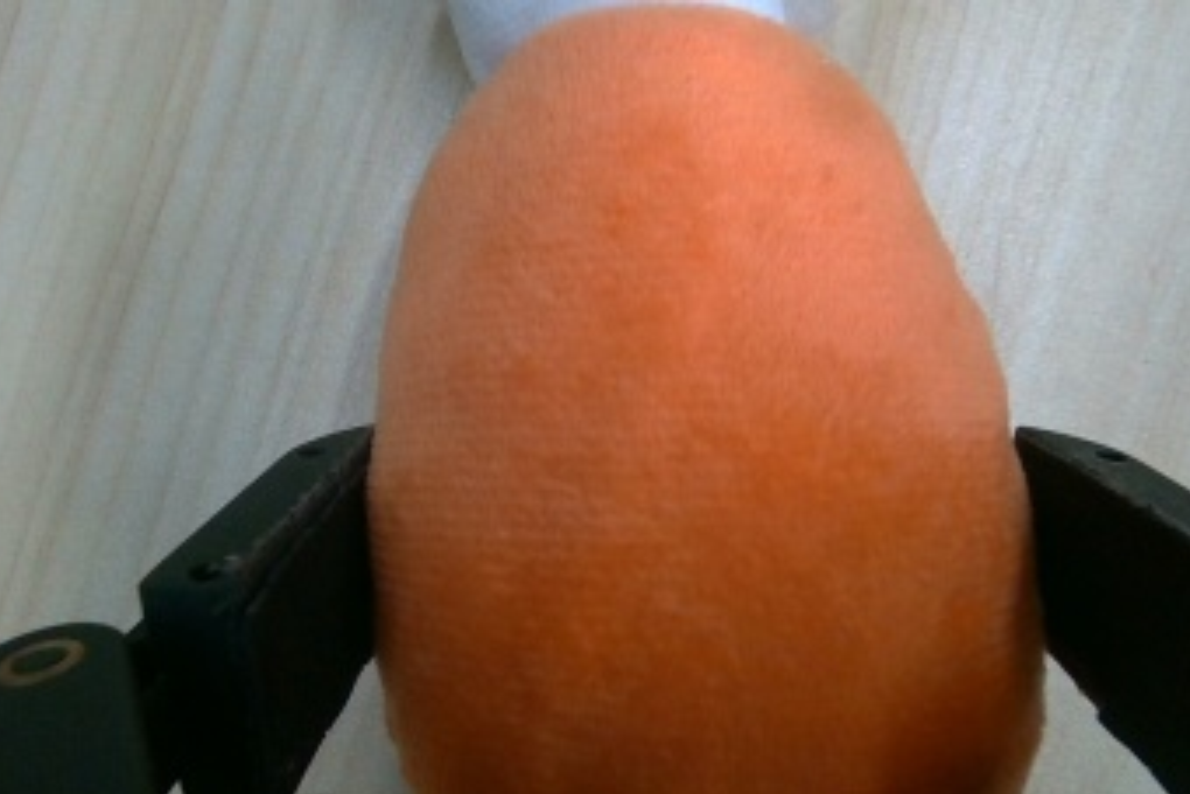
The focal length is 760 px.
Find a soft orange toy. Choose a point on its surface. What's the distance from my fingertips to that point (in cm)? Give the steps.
Where the fingertips would meet: pixel (695, 470), depth ~ 11.4 cm
Soft orange toy: pixel (708, 634), depth ~ 5.9 cm
Ahead = object depth - fingertip depth = 5.9 - 11.4 = -5.5 cm
Right of the fingertips ~ -0.3 cm
Down from the fingertips ~ 0.9 cm
Straight-line distance = sqrt(ahead**2 + right**2 + down**2) = sqrt((-5.5)**2 + (-0.3)**2 + 0.9**2) = 5.6 cm
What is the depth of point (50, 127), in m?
0.114
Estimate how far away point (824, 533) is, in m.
0.060
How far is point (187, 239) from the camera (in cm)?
11.5
